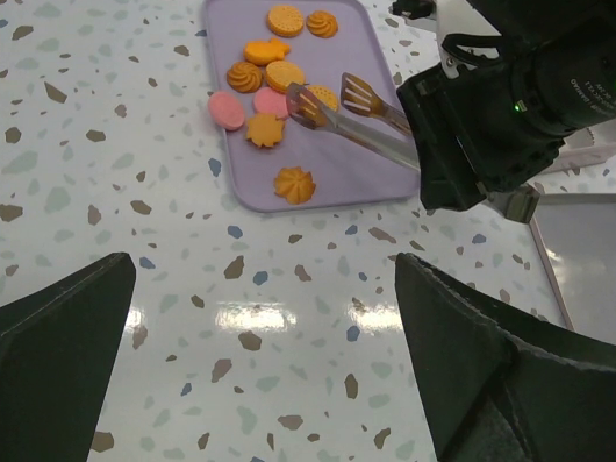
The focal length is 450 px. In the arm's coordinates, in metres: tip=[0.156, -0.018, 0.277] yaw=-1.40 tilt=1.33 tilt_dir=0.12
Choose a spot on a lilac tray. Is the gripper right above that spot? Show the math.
Lilac tray: at (351, 176)
Where the gripper would land: (212, 362)
Offset right in the image: about 0.138 m
Offset up in the image: about 0.194 m
Image right, in the arm's axes = (cos(yaw), sin(yaw)) = (cos(-1.40), sin(-1.40)) = (0.170, -0.985)
Image up, in the arm's axes = (-sin(yaw), cos(yaw)) = (0.985, 0.170)
Move = offset right * image right + offset up * image up = 0.138 * (0.170, -0.985) + 0.194 * (0.985, 0.170) = (0.215, -0.103) m
Target = tip + move = (0.156, -0.018) + (0.215, -0.103) = (0.371, -0.121) m
Length of the move = sqrt(0.215^2 + (-0.103)^2) = 0.238 m
Lined up (within 0.02 m)? 0.238 >= 0.02, so no
